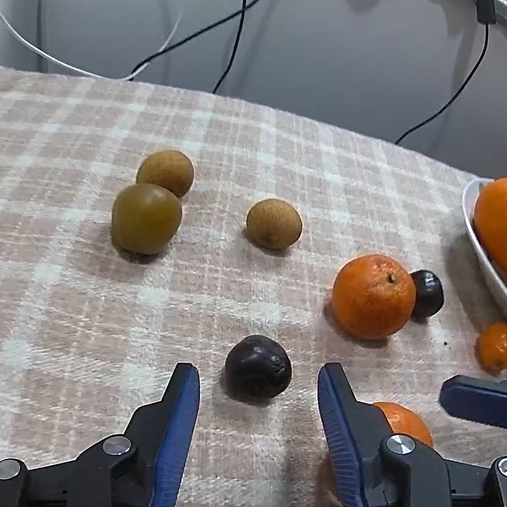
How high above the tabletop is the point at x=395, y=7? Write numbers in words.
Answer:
Eleven centimetres.
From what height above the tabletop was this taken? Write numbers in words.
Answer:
Thirteen centimetres.
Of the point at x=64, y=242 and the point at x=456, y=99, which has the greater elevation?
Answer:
The point at x=456, y=99.
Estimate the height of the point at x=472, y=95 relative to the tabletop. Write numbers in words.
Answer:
Five centimetres.
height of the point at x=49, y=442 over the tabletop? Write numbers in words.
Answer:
Zero centimetres.
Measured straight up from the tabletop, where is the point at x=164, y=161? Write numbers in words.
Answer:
Two centimetres.
